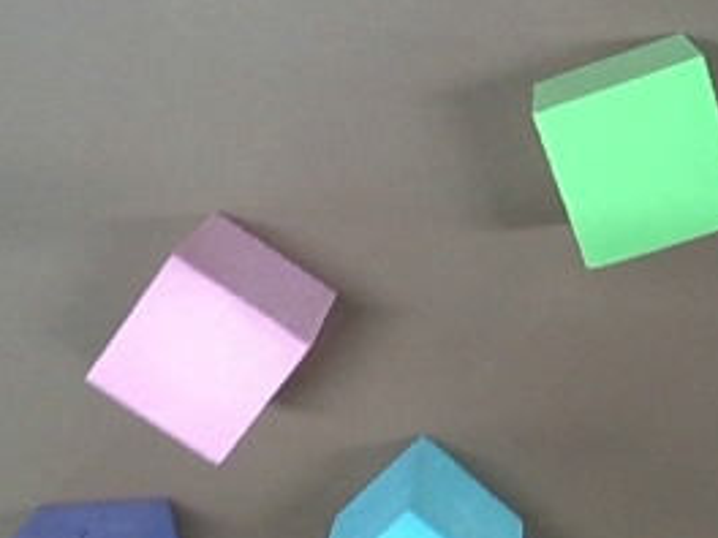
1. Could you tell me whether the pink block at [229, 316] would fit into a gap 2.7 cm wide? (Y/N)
N
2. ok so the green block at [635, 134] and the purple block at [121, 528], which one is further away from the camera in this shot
the purple block
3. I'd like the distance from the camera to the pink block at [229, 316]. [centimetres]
38 cm
